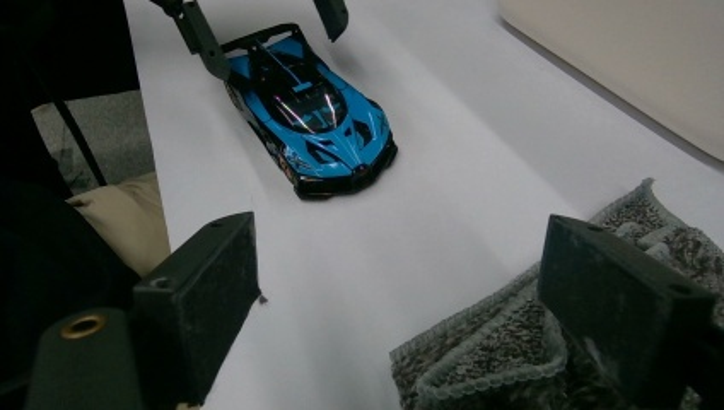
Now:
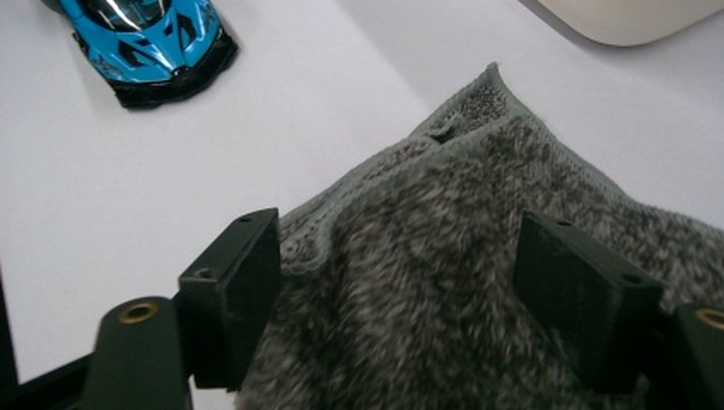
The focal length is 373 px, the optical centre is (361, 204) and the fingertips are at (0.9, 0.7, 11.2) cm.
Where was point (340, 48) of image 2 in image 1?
[487, 156]
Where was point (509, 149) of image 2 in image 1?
[679, 258]
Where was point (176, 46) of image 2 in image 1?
[355, 147]
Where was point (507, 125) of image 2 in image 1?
[673, 236]
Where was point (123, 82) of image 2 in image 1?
[311, 176]
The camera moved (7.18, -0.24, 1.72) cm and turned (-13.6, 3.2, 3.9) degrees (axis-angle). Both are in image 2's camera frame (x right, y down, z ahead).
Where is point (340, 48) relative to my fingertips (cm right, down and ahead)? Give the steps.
Match in image 1: (487, 156)
Lens distortion: small
Without the rotation = (487, 156) rotated by (13.6, -3.2, -3.9) degrees = (465, 55)
Parallax in x = 465 − 340 = 125 px
Pixels from centre = 465 − 361 = 104 px
Depth = (focal length × move right − pixels from centre × move ahead) ÷ parallax = (373 × 7.18 − 104 × 1.72) ÷ 125 = (2678.14 − 178.88) ÷ 125 = 2499.26 ÷ 125 = 20.0 cm
Right of the camera = (x − centre x) × depth ÷ focal length = (340 − 361) × 20.0 ÷ 373 = -1.1 cm
Down from the camera = (y − centre y) × depth ÷ focal length = (48 − 204) × 20.0 ÷ 373 = -8.4 cm
Offset = (right, down, depth) − fingertips = (-1.1, -8.4, 20.0) − (0.9, 0.7, 11.2) = (-2.0, -9.1, 8.8) cm
Between the fingers? no
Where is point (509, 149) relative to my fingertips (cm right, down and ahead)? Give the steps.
Match in image 1: (679, 258)
Lens distortion: small
Without the rotation = (679, 258) rotated by (13.6, -3.2, -3.9) degrees = (645, 148)
Parallax in x = 645 − 509 = 136 px
Pixels from centre = 645 − 361 = 284 px
Depth = (focal length × move right − pixels from centre × move ahead) ÷ parallax = (373 × 7.18 − 284 × 1.72) ÷ 136 = (2678.14 − 488.48) ÷ 136 = 2189.66 ÷ 136 = 16.1 cm
Right of the camera = (x − centre x) × depth ÷ focal length = (509 − 361) × 16.1 ÷ 373 = 6.4 cm
Down from the camera = (y − centre y) × depth ÷ focal length = (149 − 204) × 16.1 ÷ 373 = -2.4 cm
Offset = (right, down, depth) − fingertips = (6.4, -2.4, 16.1) − (0.9, 0.7, 11.2) = (5.5, -3.1, 4.9) cm
Between the fingers? no
